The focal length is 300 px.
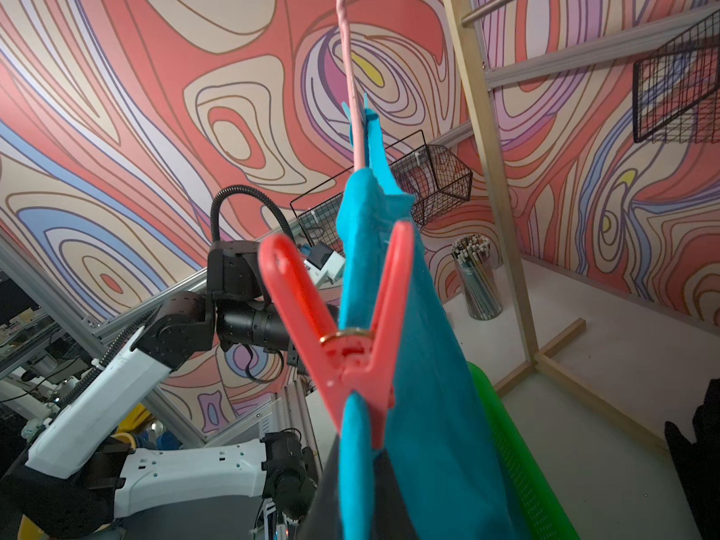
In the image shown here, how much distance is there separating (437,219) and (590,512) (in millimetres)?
623

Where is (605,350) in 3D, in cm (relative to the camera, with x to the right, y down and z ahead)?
(46.4, 14.2, 56.7)

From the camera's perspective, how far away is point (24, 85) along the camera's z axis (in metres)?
0.490

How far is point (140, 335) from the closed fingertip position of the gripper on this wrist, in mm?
374

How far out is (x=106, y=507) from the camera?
1.295 feet

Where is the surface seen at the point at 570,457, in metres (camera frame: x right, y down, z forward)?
(0.322, 0.267, 0.459)

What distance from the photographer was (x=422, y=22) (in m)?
0.661

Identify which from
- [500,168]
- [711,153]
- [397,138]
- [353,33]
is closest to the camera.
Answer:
[500,168]

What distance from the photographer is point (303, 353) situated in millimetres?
75

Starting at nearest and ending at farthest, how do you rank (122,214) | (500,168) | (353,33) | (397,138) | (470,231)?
(500,168)
(122,214)
(353,33)
(397,138)
(470,231)

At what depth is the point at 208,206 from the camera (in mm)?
633

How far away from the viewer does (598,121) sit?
1.846ft

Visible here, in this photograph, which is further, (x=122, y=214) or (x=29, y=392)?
(x=29, y=392)

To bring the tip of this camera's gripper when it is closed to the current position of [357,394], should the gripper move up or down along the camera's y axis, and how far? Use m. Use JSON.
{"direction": "up", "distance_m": 0.022}

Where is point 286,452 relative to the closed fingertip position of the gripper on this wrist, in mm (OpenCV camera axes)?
(-128, 233, 411)

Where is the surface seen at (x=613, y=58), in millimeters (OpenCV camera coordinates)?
(394, -306, 467)

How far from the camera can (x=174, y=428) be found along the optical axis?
2.407 feet

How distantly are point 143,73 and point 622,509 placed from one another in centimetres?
96.2

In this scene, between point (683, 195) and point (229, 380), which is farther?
point (229, 380)

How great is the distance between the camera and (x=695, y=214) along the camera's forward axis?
0.499m

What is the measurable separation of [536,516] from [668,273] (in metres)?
0.508

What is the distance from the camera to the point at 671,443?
387 millimetres

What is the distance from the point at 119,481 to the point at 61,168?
498mm

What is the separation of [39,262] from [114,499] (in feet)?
1.431

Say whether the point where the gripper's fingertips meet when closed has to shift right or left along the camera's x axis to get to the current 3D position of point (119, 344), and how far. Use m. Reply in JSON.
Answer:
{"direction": "left", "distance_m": 0.323}

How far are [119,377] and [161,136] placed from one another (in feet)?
1.381

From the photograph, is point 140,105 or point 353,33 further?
point 353,33
